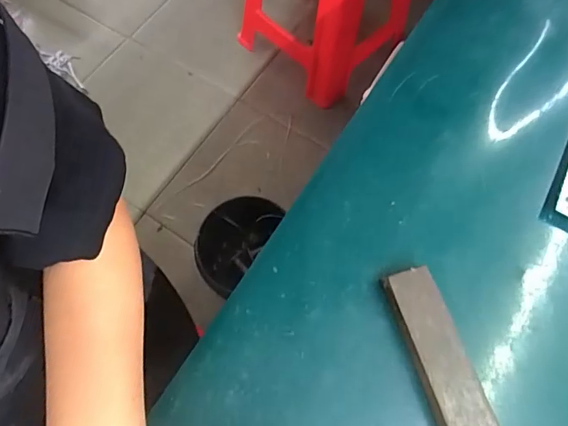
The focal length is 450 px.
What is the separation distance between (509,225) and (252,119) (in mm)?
911

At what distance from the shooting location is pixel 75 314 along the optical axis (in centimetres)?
28.2

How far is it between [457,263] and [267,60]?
982mm

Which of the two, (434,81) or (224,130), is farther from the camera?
(224,130)

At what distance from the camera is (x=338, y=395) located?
1.058ft

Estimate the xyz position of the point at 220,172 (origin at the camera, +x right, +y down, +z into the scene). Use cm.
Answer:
(-16.4, -10.6, 113.0)

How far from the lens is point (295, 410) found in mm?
319

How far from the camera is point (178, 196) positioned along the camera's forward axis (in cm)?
109.4

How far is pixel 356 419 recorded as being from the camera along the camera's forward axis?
1.045ft

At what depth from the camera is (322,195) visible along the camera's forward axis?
36.5cm

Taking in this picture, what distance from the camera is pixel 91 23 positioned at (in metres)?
1.253

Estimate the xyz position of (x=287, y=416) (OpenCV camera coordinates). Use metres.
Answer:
(0.001, 0.134, 0.318)

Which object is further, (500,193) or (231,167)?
(231,167)

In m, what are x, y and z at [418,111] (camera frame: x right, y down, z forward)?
(0.116, -0.091, 0.395)

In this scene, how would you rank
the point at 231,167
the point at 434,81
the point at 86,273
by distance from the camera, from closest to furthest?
the point at 86,273, the point at 434,81, the point at 231,167

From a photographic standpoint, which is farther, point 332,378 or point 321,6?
point 321,6

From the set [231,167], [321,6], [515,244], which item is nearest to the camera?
[515,244]

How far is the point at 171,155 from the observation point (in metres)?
1.177

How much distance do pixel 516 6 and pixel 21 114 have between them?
0.448m

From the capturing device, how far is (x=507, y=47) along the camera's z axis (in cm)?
42.3

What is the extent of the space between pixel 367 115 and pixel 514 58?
16.0 cm

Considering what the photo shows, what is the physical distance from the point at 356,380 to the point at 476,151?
210mm

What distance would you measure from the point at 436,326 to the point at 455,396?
4.3 centimetres
